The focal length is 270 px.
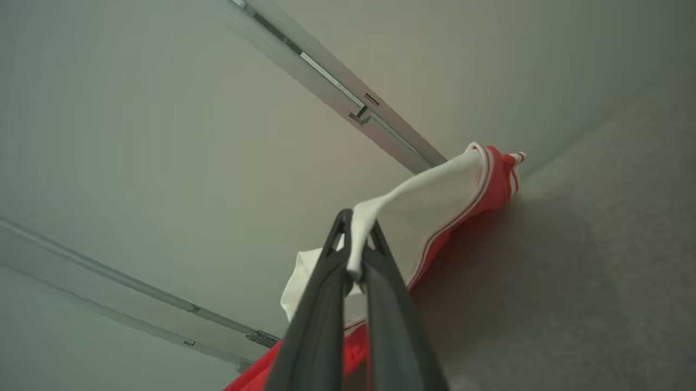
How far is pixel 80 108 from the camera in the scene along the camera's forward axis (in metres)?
0.542

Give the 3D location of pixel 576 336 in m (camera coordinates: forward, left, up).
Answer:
(0.177, -0.156, -0.096)

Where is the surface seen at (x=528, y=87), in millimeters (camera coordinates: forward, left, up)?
(452, -309, 186)

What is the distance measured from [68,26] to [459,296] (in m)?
0.767

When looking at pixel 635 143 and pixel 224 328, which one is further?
pixel 224 328

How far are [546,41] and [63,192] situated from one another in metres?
1.112

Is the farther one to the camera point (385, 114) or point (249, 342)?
point (249, 342)

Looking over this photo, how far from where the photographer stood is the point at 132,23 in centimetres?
44.8

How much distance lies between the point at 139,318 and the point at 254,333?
1.308 ft

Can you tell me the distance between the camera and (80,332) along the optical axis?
813mm

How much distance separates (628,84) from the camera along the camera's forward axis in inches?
16.91

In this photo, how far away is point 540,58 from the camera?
0.423 m

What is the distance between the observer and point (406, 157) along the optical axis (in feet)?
1.813

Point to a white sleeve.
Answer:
(430,201)

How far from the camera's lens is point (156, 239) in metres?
0.751

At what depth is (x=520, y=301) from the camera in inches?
8.79

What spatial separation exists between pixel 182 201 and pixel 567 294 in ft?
2.439
